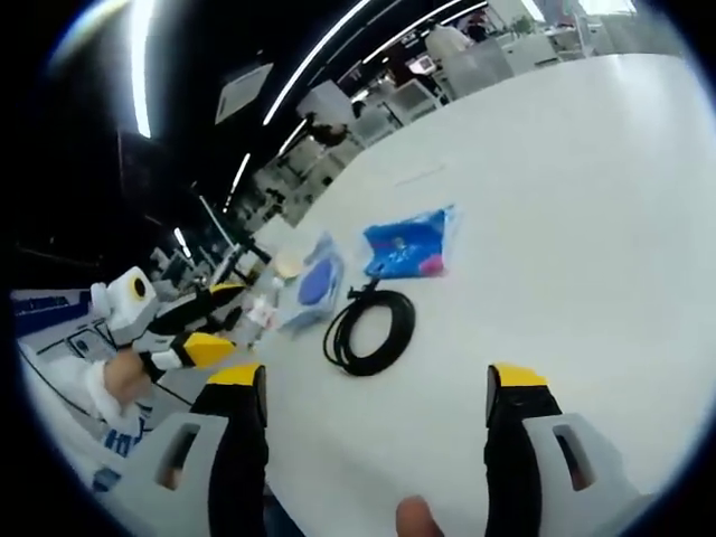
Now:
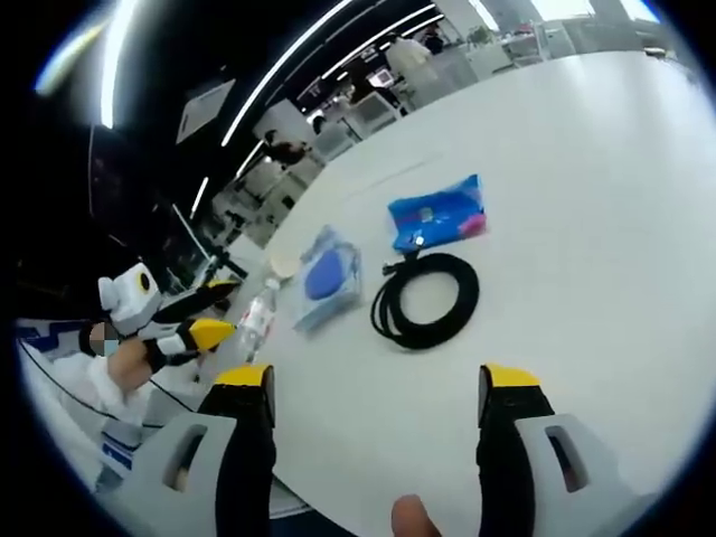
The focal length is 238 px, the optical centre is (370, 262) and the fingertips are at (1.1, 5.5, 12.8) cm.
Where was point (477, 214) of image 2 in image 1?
[436, 253]
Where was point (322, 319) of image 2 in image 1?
[303, 325]
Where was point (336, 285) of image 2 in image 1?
[319, 296]
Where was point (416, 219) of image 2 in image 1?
[389, 247]
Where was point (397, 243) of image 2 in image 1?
[369, 268]
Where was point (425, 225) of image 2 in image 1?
[394, 255]
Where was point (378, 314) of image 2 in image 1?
[332, 341]
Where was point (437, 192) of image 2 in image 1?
[410, 223]
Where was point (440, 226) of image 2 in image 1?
[403, 260]
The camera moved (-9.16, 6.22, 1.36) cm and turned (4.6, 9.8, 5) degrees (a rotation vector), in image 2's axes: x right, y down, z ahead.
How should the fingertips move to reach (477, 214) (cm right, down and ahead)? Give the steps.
Match in image 1: (436, 253)
Lens distortion: too large to triangulate
Depth by eye: about 24.6 cm
Right of the camera: about 12.1 cm
Down from the camera: about -5.4 cm
From the fingertips = (right, down, depth) - fingertips = (12.1, -5.4, 24.6) - (1.1, 5.5, 12.8) = (11.0, -10.9, 11.8) cm
Between the fingers? no
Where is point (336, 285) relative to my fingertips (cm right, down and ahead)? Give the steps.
Match in image 1: (319, 296)
Lens distortion: small
Without the rotation = (319, 296) rotated by (-4.6, -9.8, -5) degrees = (277, 325)
Parallax in x = 277 - 336 = -59 px
Pixels from centre = 277 - 370 = -93 px
Depth = (focal length * move right - pixels from centre * move ahead) / parallax = (238 * (-9.16) - (-93) * 1.36) / (-59) = (-2180.08 - (-126.48)) / (-59) = -2053.6 / (-59) = 34.8 cm
Right of the camera: about -5.1 cm
Down from the camera: about 3.5 cm
From the fingertips = (right, down, depth) - fingertips = (-5.1, 3.5, 34.8) - (1.1, 5.5, 12.8) = (-6.2, -2.0, 22.0) cm
Between the fingers? no
